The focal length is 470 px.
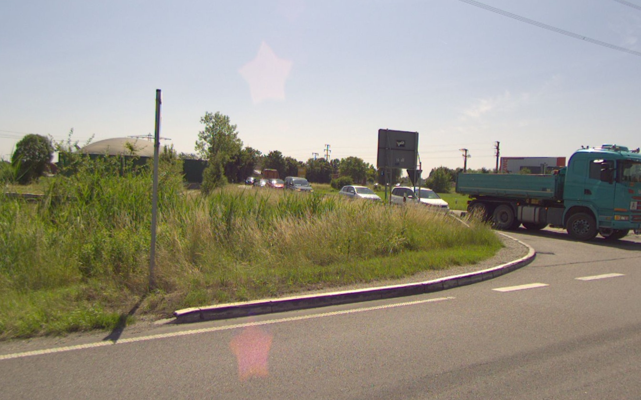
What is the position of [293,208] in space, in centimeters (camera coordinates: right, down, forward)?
(-73, 21, 1225)

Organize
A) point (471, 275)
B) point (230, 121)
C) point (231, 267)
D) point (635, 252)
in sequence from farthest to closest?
point (230, 121) > point (635, 252) > point (471, 275) > point (231, 267)

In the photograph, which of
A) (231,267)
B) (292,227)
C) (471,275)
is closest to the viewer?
(231,267)

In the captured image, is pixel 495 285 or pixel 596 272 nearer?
pixel 495 285

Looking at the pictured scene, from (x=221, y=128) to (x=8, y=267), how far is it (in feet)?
203

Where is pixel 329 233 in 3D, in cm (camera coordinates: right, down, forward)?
(18, 72, 1059)

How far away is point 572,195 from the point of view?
62.5ft

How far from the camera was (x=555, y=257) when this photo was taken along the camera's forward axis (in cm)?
1267

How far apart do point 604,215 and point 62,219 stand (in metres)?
18.0

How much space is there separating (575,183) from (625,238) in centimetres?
261

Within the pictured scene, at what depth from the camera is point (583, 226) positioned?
18806 millimetres

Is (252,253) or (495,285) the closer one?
(495,285)

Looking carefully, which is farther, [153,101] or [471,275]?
[471,275]

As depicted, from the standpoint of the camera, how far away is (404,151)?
70.8ft

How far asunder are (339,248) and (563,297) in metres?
4.11

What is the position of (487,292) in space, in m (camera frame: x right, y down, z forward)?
(2.74, 1.47, 8.05)

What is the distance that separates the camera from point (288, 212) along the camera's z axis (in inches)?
456

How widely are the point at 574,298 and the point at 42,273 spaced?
835cm

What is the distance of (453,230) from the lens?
1365 cm

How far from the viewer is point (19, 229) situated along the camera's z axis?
23.2 ft

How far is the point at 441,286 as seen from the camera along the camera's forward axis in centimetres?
825

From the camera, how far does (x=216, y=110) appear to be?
220 ft

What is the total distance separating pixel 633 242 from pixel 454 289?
513 inches
